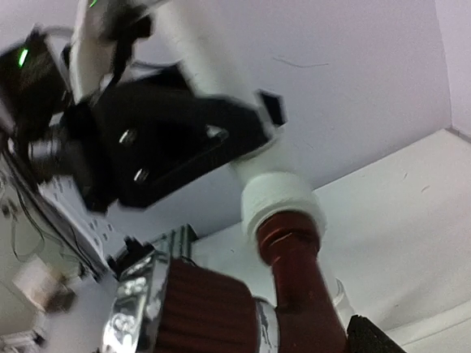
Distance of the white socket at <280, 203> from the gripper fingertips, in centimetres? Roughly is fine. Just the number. 5
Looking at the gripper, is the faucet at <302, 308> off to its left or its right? right
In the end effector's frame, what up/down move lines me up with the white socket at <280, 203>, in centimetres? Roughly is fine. up: 3
